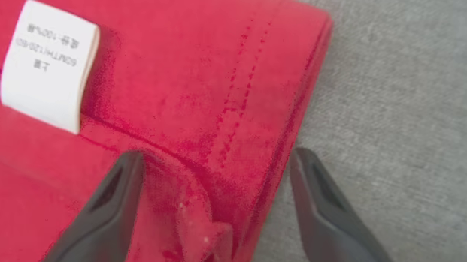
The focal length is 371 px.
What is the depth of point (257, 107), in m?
0.10
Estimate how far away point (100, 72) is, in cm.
11.5
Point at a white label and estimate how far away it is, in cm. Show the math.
Position in the image: (50, 64)
Edges: (7, 51), (87, 78)
Span in pixels = sqrt((87 - 7)^2 + (78 - 51)^2) = 84 px
Real span: about 2.4 cm
Distance = focal length * real span / span in pixels = 371 * 2.4 / 84 = 10.6 cm
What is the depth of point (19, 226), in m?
0.13
